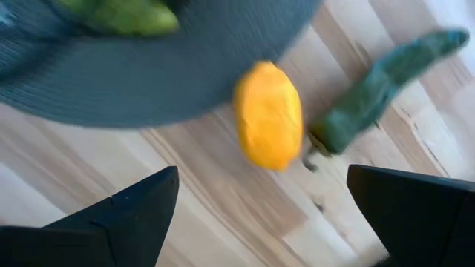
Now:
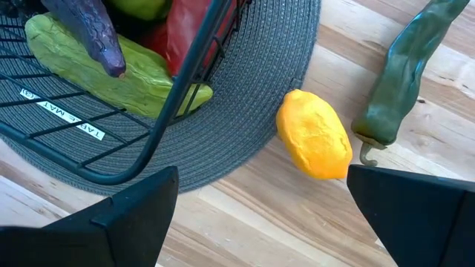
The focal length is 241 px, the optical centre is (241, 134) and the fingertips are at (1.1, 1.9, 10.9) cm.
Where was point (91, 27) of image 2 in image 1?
out of view
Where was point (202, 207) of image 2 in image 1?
[119, 150]
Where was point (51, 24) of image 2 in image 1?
out of view
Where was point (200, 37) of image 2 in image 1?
out of view
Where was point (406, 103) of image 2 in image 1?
[366, 122]
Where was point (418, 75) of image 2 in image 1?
[389, 100]
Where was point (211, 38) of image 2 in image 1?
out of view
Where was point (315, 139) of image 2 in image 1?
[269, 124]
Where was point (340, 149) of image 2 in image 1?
[289, 143]
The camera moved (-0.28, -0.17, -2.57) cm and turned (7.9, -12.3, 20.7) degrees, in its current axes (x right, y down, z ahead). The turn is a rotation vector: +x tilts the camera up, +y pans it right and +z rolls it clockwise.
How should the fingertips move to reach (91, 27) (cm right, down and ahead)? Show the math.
Same point in image 1: out of view, so can't triangulate
Estimated depth: about 12.9 cm
Right of the camera = (x - centre x) * depth / focal length = (91 - 241) * 12.9 / 241 = -8.0 cm
Down from the camera = (y - centre y) * depth / focal length = (27 - 134) * 12.9 / 241 = -5.7 cm
Offset = (right, down, depth) - fingertips = (-8.0, -5.7, 12.9) - (1.1, 1.9, 10.9) = (-9.1, -7.6, 2.0) cm
If I closed now, would that point be between the fingertips? no
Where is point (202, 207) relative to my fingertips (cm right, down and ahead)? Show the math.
Same point in image 1: (119, 150)
Lens distortion: small
Without the rotation = (119, 150) rotated by (-7.9, 12.3, -20.7) degrees = (193, 212)
Parallax in x = 193 - 202 = -9 px, too small to triangulate
Estimated depth: about 24.1 cm
Right of the camera = (x - centre x) * depth / focal length = (202 - 241) * 24.1 / 241 = -3.9 cm
Down from the camera = (y - centre y) * depth / focal length = (207 - 134) * 24.1 / 241 = 7.3 cm
Offset = (right, down, depth) - fingertips = (-3.9, 7.3, 24.1) - (1.1, 1.9, 10.9) = (-5.0, 5.4, 13.2) cm
If I closed now, would that point be between the fingertips? no
